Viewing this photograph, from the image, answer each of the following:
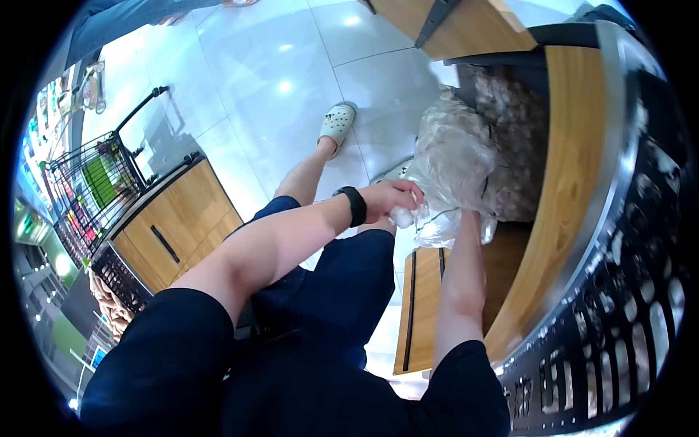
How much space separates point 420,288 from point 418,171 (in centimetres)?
74.9

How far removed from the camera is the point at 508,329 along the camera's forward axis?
269mm

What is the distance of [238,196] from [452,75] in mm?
1328

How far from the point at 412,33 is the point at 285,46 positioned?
1.690 feet

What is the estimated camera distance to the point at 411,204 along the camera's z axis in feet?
1.22

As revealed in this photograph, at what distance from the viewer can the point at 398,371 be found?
744 mm

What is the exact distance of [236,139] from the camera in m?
1.03

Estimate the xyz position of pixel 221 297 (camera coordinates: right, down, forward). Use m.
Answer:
(-0.131, 0.078, 0.184)

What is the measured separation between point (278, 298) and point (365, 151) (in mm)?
734

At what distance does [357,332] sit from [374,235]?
0.29 meters

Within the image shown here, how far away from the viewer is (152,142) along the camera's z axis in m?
1.20

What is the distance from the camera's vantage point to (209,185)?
1.17 metres

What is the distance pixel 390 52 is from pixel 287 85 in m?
0.46

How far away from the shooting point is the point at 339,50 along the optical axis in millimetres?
677

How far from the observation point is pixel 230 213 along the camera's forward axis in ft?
4.26

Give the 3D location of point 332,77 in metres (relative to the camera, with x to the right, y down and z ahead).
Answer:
(-0.087, -0.570, 0.762)

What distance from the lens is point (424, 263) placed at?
1099 millimetres

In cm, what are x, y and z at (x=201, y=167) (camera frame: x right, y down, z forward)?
(-94.2, -31.9, 111.4)
